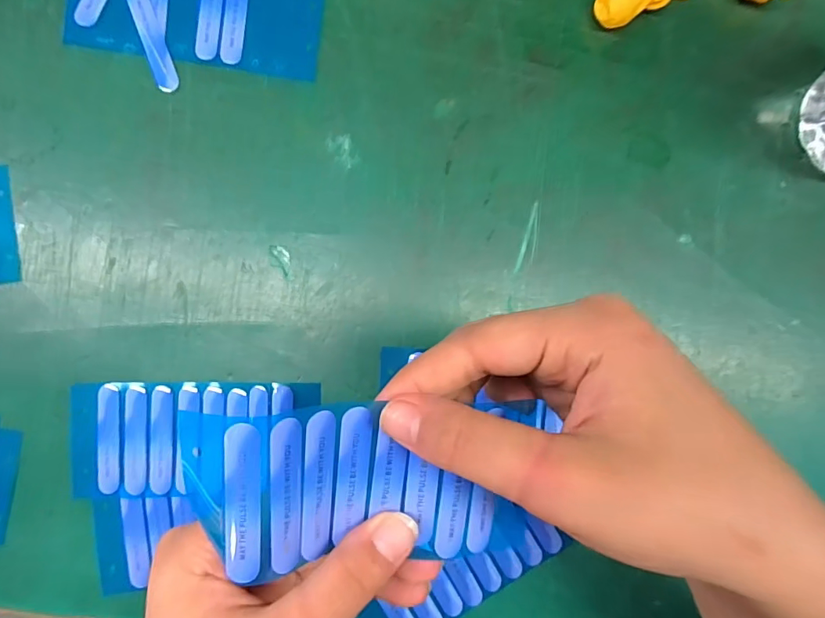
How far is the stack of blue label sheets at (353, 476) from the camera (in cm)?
15.7
